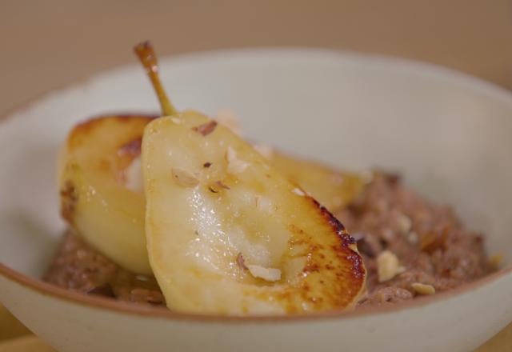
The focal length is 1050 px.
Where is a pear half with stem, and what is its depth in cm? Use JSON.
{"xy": [236, 225], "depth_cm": 30.9}
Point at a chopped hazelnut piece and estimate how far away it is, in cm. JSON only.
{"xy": [265, 273], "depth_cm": 29.7}
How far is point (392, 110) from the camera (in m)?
0.455
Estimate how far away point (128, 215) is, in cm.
33.5
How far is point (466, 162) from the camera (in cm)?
43.0
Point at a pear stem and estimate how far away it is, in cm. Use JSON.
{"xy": [154, 75], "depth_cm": 34.3}
